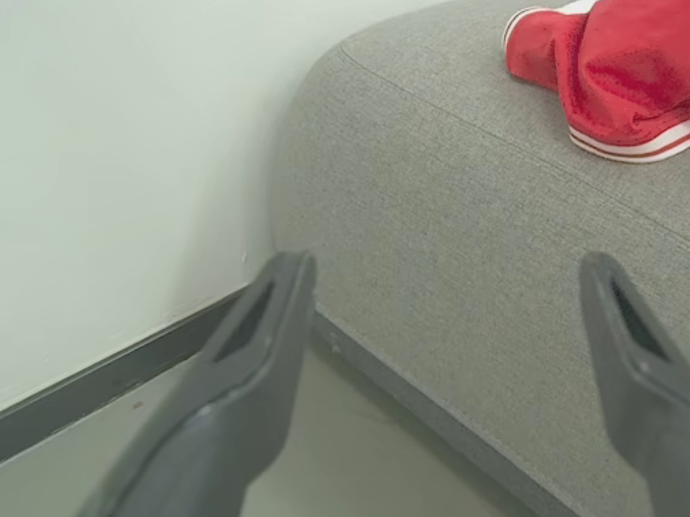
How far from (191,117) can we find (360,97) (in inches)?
5.56

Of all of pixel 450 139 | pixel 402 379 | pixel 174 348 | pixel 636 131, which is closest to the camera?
pixel 636 131

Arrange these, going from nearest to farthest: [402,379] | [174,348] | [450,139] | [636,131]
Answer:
[636,131] < [450,139] < [402,379] < [174,348]

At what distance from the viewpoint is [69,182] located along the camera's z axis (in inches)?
19.68

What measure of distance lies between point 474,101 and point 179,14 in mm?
219

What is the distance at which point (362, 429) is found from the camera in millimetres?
634

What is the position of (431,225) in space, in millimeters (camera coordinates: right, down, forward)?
(61, -22, 455)

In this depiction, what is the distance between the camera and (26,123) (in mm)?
455

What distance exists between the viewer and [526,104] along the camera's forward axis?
1.420ft

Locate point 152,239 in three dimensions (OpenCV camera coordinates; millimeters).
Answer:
(-158, -16, 580)

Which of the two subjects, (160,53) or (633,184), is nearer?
(633,184)

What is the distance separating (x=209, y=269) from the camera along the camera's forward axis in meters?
0.651

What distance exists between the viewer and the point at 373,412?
0.649 m

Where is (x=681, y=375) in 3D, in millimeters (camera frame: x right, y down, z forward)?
(53, 19, 98)

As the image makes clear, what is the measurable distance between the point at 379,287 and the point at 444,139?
5.12 inches

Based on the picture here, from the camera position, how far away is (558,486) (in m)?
0.456

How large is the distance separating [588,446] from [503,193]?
0.580 ft

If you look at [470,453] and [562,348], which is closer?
[562,348]

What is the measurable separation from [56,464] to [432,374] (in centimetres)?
32.6

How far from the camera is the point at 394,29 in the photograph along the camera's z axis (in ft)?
1.735

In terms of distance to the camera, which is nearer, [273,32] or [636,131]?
[636,131]

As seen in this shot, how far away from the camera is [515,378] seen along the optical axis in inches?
17.54

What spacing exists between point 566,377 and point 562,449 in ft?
0.194
